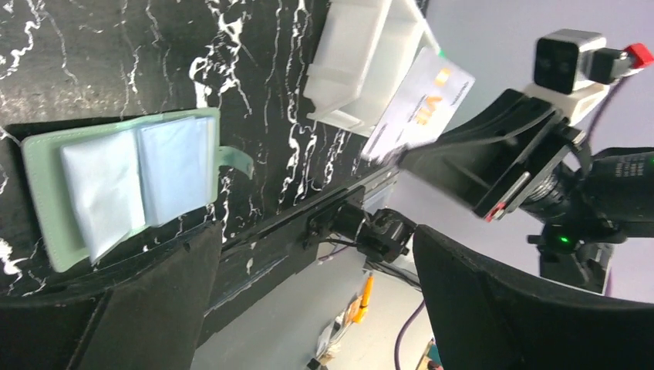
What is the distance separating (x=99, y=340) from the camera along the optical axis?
67mm

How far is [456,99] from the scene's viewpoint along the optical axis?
24.3 cm

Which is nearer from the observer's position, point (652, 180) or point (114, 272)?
point (114, 272)

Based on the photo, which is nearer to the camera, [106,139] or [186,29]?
[106,139]

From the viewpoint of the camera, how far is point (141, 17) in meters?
0.239

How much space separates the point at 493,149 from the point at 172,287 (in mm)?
260

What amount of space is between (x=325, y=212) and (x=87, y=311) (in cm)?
54.3

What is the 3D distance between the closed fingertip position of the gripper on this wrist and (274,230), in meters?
0.355

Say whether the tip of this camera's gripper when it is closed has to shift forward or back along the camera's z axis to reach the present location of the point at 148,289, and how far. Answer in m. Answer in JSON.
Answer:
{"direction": "back", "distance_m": 0.063}

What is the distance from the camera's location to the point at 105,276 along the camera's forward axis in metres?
0.085

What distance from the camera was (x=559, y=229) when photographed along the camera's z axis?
32.2 centimetres

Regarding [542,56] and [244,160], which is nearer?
[542,56]

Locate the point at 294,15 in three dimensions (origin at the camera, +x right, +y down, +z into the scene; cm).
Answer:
(-2.9, -19.0, 36.3)

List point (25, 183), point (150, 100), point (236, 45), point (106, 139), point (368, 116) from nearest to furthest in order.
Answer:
point (25, 183) < point (106, 139) < point (150, 100) < point (236, 45) < point (368, 116)

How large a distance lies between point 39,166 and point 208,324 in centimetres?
29.9

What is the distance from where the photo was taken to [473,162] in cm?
27.2

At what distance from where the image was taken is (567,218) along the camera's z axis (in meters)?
0.308

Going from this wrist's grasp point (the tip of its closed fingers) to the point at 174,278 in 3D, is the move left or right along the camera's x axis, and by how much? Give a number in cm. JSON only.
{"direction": "left", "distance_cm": 4.2}

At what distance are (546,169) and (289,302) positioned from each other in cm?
49.3

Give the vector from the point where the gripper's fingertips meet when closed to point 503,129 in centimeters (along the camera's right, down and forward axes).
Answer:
(14.7, -6.5, 11.4)

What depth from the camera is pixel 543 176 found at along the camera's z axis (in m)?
0.271

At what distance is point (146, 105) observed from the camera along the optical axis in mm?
267

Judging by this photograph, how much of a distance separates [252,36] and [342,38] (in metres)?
0.120

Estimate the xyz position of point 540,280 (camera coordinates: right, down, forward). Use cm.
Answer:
(5.6, 2.4, 8.5)

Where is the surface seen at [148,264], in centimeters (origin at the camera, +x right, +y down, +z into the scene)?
(-4.8, 2.1, 9.3)

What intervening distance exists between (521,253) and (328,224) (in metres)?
0.460

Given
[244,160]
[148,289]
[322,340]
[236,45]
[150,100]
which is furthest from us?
[322,340]
